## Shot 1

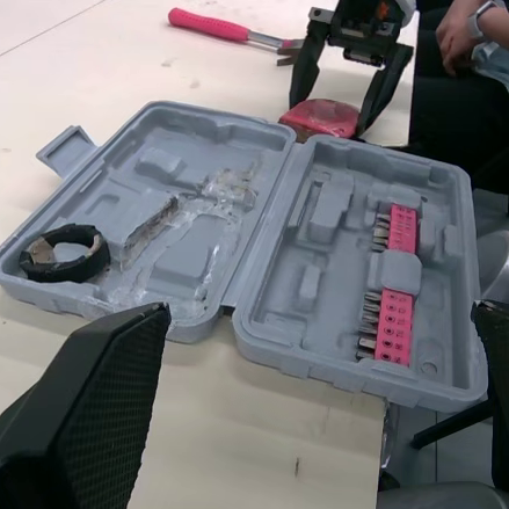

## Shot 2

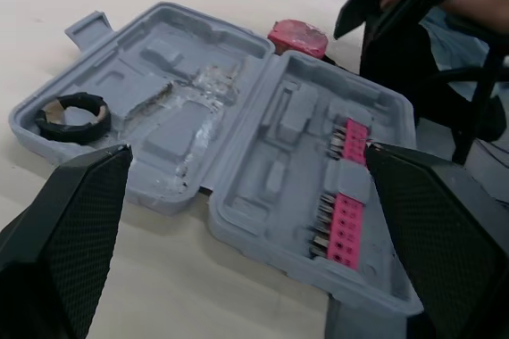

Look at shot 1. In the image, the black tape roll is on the left.
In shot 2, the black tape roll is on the left.
